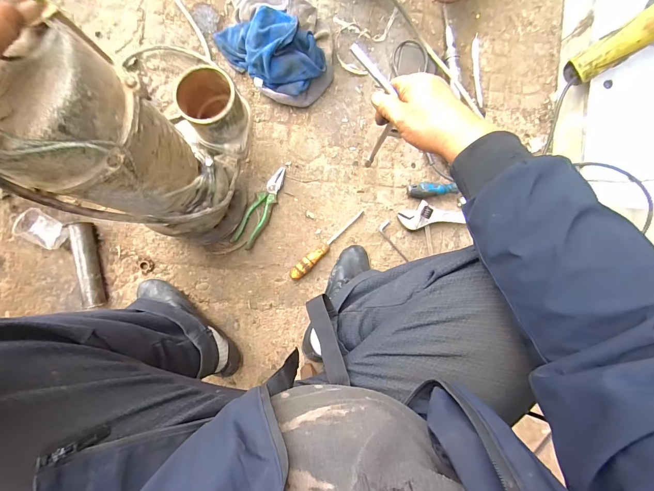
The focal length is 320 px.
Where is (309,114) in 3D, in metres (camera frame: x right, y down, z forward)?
(-0.039, -0.299, 0.727)

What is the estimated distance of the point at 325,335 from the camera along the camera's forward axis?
46.1 cm

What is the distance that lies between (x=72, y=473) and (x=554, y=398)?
403 millimetres

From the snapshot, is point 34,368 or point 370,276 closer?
point 34,368

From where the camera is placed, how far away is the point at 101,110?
0.296 metres

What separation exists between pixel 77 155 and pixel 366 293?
426 millimetres

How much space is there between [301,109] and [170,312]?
50.8 cm

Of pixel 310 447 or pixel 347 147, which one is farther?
pixel 347 147

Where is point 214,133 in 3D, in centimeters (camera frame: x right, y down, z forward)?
(-18.9, -18.9, 53.5)

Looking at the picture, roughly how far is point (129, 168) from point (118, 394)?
0.765 feet

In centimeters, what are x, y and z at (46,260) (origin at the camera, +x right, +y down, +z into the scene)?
(-58.9, 3.2, 66.9)

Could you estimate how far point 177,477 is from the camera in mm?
226

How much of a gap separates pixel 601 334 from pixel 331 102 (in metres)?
0.668

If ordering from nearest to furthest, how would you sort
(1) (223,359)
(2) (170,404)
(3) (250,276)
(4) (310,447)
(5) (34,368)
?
(4) (310,447) → (5) (34,368) → (2) (170,404) → (1) (223,359) → (3) (250,276)

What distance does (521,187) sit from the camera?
27.1 cm

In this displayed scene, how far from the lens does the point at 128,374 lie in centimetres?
35.1

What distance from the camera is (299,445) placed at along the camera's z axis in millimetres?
251

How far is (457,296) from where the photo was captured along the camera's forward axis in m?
0.360

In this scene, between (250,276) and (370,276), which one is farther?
(250,276)

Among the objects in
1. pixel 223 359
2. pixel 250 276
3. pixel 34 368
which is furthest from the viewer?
pixel 250 276

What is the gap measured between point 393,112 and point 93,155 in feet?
1.032

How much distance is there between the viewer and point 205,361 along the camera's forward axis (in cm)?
55.8

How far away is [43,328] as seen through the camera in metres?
0.313
